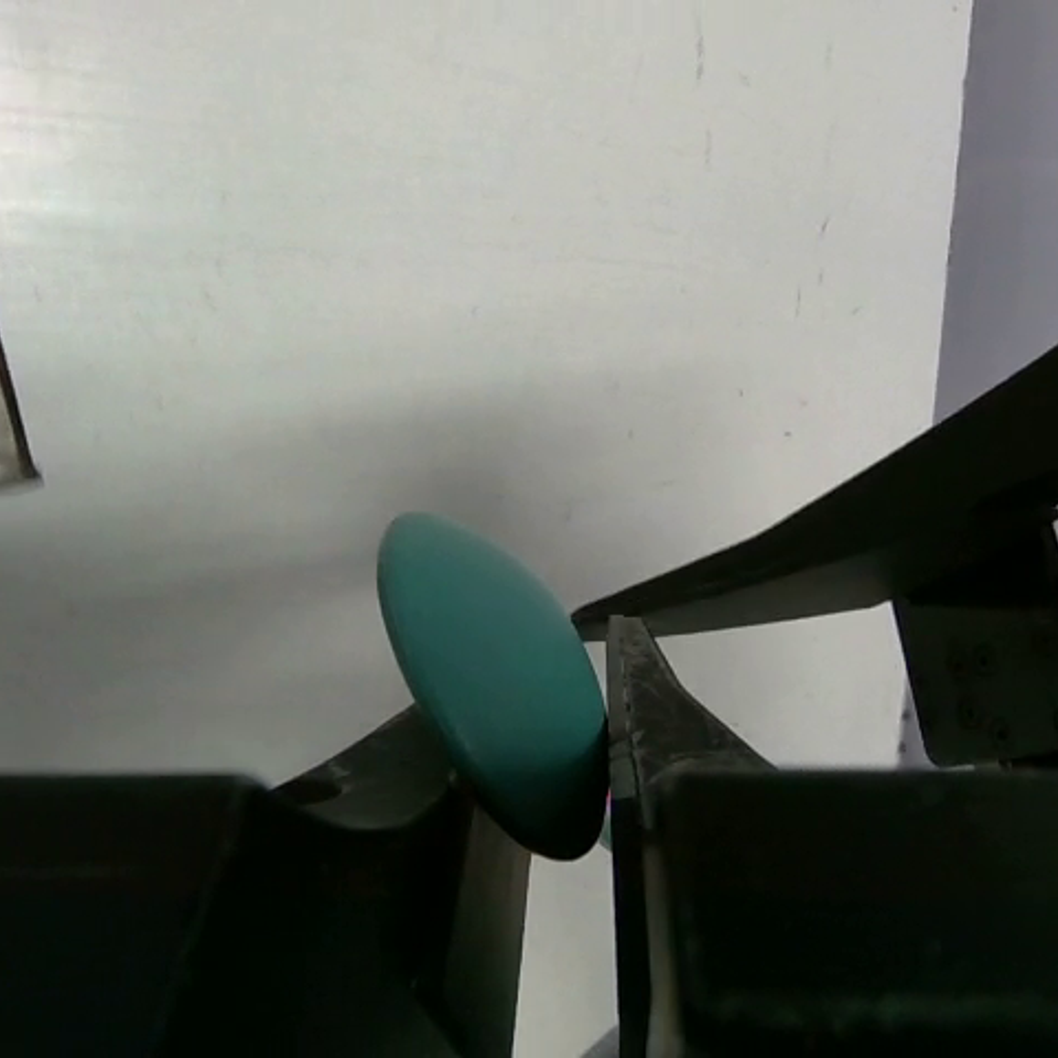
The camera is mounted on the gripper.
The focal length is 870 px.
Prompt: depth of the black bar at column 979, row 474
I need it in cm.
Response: About 14.0 cm.

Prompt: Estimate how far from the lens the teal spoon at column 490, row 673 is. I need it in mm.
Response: About 87 mm.

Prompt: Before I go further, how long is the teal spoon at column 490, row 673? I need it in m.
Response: About 0.040 m.

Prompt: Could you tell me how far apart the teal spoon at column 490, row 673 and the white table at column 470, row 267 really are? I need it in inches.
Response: About 9.4 in.

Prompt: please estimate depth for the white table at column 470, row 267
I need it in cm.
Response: About 29.8 cm.

